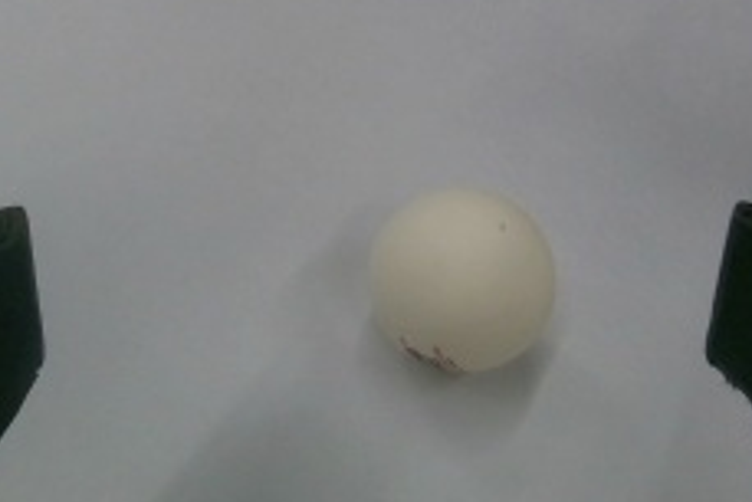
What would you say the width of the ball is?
0.037 meters
